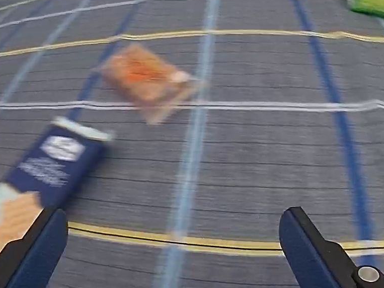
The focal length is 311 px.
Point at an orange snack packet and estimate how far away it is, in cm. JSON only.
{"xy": [148, 79], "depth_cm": 24.3}
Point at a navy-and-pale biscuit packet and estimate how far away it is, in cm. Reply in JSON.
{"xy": [42, 181], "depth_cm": 18.5}
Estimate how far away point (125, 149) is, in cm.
21.5
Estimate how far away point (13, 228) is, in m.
0.162
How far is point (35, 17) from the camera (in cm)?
46.4
